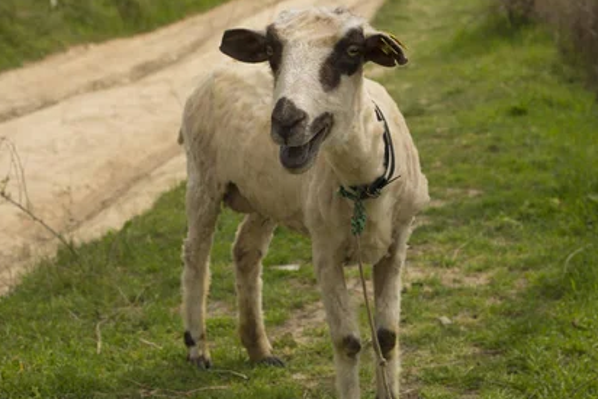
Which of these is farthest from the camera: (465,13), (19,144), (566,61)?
(465,13)

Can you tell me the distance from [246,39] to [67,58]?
11.1m

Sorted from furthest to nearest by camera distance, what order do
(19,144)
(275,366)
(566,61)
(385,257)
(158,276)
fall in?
1. (566,61)
2. (19,144)
3. (158,276)
4. (275,366)
5. (385,257)

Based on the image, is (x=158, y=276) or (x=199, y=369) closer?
(x=199, y=369)

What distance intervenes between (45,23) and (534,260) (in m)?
10.8

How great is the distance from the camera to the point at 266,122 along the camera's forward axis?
4.63 m

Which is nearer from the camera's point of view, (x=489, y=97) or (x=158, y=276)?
(x=158, y=276)

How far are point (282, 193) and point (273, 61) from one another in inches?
40.2

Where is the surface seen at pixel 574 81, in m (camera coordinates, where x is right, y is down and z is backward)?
(3.63, -1.55, -11.48)

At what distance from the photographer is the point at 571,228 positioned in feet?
22.0

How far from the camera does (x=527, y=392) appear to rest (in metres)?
4.59

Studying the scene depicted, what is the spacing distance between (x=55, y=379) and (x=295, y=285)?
2.03 meters

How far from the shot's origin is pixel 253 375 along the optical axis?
5.03 metres

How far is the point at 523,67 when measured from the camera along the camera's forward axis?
491 inches

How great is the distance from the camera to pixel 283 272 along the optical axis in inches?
255

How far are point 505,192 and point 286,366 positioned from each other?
10.8ft

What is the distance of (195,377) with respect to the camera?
5.04 m

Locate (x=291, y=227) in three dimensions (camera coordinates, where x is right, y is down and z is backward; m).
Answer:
(-0.04, 0.15, -4.59)

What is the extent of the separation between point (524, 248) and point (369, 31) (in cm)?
349

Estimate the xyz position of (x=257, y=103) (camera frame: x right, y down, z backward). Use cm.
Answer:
(-23, -53, -481)

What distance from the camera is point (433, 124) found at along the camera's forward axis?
10.3 m

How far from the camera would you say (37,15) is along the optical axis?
1466cm

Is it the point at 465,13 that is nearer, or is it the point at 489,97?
the point at 489,97
